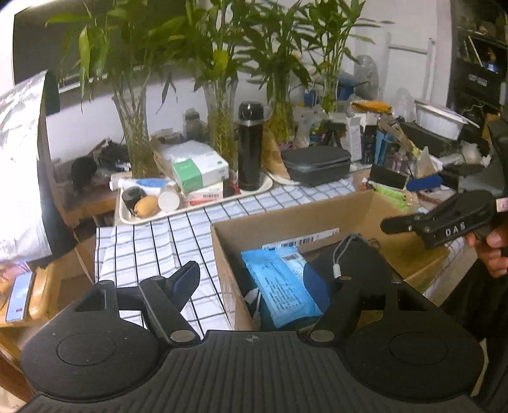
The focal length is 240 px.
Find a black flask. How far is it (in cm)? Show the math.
Location: (250, 146)
Edges: (238, 145), (262, 146)
Size in the image = sqrt((262 - 238)^2 + (146 - 145)^2) = 24 px
Physical size: about 6.2 cm
Distance from the camera = focal length * physical size / size in the image = 240 * 6.2 / 24 = 62.0 cm
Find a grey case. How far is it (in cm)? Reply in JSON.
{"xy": [317, 165], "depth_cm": 63.5}
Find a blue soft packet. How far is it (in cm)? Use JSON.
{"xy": [279, 283], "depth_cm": 25.5}
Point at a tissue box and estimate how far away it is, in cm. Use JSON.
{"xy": [200, 172], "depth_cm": 57.9}
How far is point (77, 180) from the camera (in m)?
0.767
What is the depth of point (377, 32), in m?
1.016
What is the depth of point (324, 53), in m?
0.750
